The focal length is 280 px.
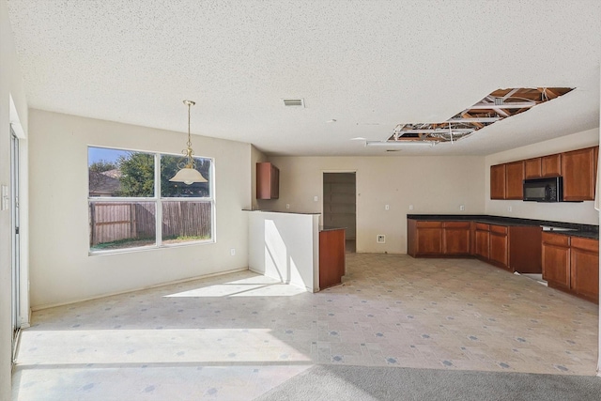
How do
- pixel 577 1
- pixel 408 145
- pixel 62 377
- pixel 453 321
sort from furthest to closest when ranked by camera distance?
pixel 408 145 > pixel 453 321 > pixel 62 377 > pixel 577 1

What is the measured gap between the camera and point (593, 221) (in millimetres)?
4129

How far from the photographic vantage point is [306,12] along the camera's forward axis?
1577mm

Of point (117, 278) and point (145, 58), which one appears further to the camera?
point (117, 278)

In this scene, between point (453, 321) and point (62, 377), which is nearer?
point (62, 377)

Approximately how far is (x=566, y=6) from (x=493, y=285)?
3.89m

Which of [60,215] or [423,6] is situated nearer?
[423,6]

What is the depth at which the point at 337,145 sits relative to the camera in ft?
17.7

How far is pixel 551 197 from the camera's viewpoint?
14.4ft

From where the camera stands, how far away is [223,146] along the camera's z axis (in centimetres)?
489

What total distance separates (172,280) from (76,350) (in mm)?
1927

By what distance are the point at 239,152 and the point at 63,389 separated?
3.89 metres

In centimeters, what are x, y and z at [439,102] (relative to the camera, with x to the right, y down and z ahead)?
(149, -104, 302)

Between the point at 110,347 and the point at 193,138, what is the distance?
3.09 m

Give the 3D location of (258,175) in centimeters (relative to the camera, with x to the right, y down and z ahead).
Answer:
(-83, -50, 561)

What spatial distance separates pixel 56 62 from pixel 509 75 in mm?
3573

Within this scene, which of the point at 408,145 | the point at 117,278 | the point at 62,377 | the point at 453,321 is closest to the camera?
the point at 62,377

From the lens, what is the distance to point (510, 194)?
217 inches

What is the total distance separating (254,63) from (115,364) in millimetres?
2595

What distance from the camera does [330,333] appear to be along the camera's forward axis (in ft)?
8.99

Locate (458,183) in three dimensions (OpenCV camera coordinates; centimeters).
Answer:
(371, -40, 662)

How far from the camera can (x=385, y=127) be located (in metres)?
4.07

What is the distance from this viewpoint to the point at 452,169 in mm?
6621
